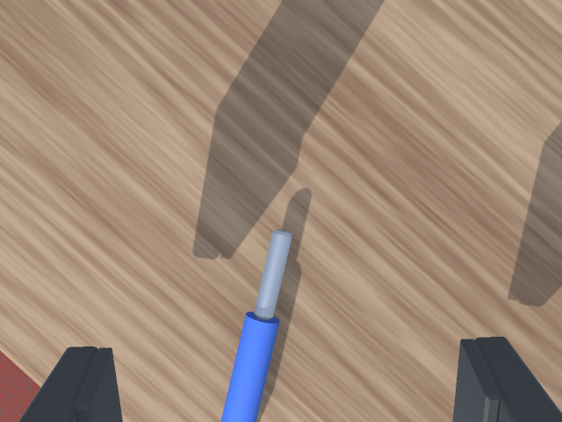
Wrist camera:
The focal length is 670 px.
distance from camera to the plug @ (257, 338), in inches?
about 5.2 in
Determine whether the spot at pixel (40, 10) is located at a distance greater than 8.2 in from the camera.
no
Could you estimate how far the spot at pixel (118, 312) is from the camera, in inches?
about 5.5 in
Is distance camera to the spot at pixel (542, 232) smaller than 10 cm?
no
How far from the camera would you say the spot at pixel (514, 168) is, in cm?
about 13.1 cm
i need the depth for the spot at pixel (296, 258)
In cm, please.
about 13.6 cm
